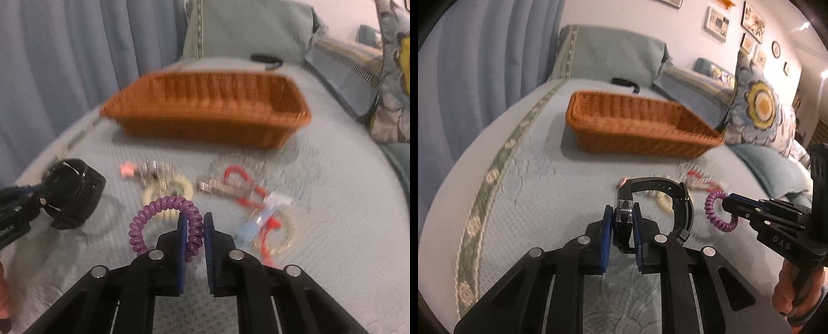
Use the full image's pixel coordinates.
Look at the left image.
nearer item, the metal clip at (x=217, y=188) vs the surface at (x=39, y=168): metal clip at (x=217, y=188)
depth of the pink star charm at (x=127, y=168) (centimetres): 21.6
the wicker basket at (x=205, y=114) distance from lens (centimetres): 19.2
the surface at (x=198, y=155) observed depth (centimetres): 23.9
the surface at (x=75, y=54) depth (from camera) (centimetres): 45.0
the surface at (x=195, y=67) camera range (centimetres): 73.4
